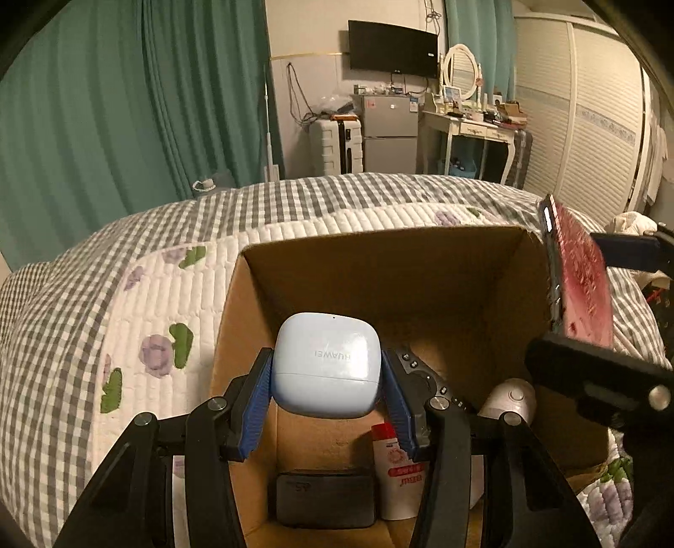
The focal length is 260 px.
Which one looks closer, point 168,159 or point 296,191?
point 296,191

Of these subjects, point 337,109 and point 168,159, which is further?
point 168,159

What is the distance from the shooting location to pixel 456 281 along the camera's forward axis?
201mm

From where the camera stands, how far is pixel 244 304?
0.524 ft

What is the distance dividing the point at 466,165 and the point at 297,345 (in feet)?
7.589

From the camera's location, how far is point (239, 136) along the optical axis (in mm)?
1668

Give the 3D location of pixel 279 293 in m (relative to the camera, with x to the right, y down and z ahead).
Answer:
(-0.036, 0.004, 0.200)

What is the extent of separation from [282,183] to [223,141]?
5.665 ft

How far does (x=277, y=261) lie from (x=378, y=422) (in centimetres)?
14.8

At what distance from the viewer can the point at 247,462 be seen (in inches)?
4.81

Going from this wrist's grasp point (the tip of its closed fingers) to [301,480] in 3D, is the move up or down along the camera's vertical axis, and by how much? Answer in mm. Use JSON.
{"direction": "down", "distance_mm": 91}

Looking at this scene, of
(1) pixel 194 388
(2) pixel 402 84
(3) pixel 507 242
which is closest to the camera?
(3) pixel 507 242

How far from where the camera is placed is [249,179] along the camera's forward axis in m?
1.919

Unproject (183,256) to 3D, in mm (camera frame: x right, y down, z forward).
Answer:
(-191, -43, 306)

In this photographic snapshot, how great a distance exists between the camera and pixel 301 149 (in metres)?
1.791

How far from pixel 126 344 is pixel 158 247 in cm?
16.2

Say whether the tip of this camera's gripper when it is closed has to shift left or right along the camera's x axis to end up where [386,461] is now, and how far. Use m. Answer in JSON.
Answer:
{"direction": "right", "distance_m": 0.041}

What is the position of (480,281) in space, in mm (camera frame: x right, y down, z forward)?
(137, -6, 201)

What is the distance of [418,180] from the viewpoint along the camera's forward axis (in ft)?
1.450

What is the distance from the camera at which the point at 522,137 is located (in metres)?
1.429

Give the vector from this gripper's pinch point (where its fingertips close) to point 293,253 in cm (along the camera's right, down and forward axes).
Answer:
(-2.2, -5.8, 3.9)

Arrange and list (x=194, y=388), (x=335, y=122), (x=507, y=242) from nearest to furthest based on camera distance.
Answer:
(x=507, y=242)
(x=194, y=388)
(x=335, y=122)

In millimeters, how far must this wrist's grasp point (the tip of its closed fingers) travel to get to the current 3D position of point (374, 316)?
116

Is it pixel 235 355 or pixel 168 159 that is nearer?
pixel 235 355

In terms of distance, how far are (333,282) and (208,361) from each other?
14.2cm

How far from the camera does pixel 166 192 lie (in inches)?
62.67

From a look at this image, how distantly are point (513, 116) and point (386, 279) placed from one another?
7.754ft
